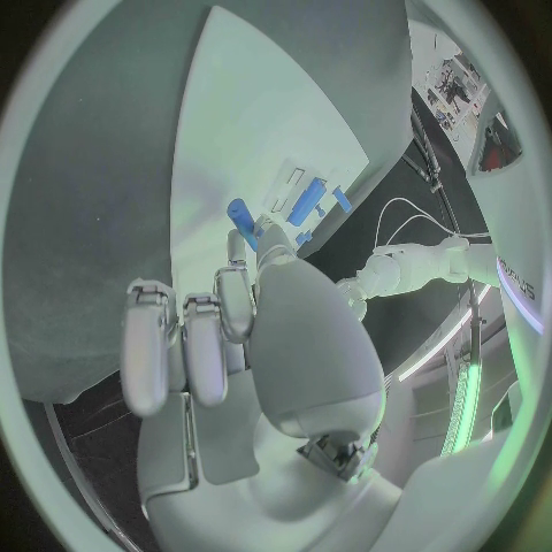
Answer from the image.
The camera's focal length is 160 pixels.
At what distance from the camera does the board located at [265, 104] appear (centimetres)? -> 8.4
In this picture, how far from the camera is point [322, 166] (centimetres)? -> 19.0
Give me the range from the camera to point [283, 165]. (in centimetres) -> 14.6
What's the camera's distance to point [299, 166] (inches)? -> 6.4
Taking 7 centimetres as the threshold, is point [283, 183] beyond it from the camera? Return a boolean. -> true
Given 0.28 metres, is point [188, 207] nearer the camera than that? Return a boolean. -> true
